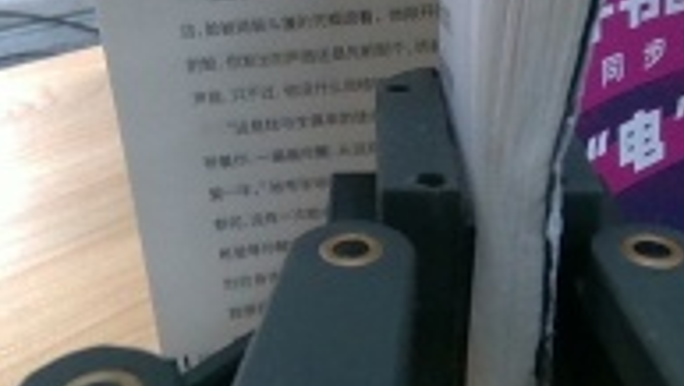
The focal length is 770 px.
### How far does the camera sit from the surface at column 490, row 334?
The camera is 8.6 centimeters from the surface at column 490, row 334.

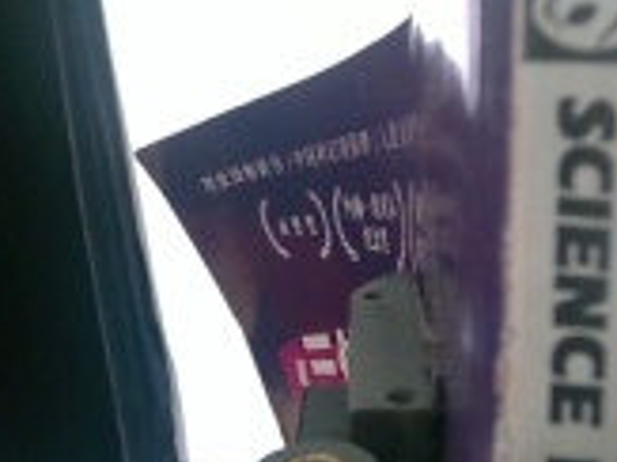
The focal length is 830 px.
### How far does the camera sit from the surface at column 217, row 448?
The camera is 208.5 centimeters from the surface at column 217, row 448.

